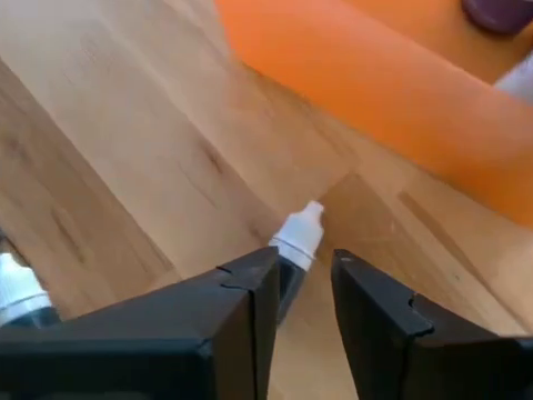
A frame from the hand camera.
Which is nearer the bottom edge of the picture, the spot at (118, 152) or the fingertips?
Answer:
the fingertips
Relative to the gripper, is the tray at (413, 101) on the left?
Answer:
nope
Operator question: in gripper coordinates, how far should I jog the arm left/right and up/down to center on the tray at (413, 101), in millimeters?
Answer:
right by 34 mm, up by 45 mm
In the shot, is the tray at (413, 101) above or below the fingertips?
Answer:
above
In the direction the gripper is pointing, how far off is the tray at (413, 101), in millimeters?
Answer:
23 mm
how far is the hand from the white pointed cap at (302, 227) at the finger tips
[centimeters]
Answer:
2.3 cm
